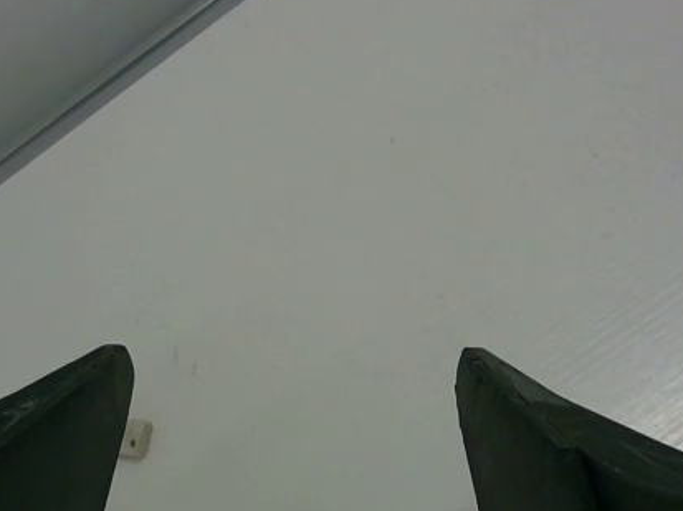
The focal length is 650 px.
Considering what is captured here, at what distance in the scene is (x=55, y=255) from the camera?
434mm

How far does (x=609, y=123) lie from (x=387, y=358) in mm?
173

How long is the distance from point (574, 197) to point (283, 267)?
0.532ft

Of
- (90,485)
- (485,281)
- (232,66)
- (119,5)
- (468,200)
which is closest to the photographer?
(90,485)

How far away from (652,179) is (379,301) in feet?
0.495

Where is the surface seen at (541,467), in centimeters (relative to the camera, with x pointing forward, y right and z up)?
(9.5, 2.9, -3.1)

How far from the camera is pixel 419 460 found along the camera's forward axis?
1.005 feet

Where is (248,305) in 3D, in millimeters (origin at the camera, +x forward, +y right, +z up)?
(372, -54, -29)

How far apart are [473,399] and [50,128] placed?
1.589ft

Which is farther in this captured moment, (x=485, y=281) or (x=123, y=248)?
(x=123, y=248)

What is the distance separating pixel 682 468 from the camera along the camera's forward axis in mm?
78

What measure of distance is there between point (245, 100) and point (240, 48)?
0.047 metres

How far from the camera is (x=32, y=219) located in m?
0.455

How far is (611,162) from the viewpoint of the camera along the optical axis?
0.343 meters

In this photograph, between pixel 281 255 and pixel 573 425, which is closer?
pixel 573 425

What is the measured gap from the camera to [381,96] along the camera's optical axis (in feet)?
1.335

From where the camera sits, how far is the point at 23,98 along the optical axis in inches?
20.36

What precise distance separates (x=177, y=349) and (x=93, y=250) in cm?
10.5

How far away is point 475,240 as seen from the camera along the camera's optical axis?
13.66 inches

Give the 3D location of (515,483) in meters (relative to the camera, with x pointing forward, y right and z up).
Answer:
(0.106, 0.029, -0.038)

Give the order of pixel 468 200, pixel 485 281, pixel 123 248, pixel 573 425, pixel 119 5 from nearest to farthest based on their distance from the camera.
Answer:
1. pixel 573 425
2. pixel 485 281
3. pixel 468 200
4. pixel 123 248
5. pixel 119 5

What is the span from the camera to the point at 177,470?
34.0 cm
